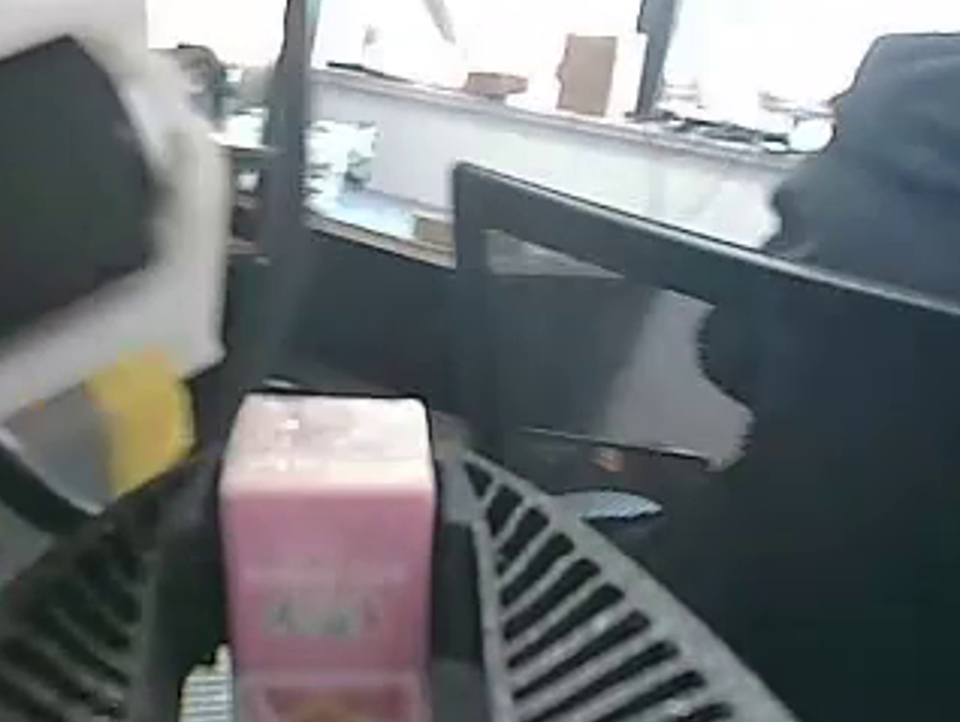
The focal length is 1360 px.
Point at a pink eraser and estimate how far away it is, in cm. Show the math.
Pixel: (327, 632)
Opposite edges: (233, 688), (430, 688)
Apparent size = 430 - 233 = 197 px
Physical size ≈ 1.7 cm
Depth = focal length × physical size / apparent size = 1360 × 1.7 / 197 = 11.7 cm
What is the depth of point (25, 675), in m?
0.094
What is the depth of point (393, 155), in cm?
324.1
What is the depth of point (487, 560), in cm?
10.8
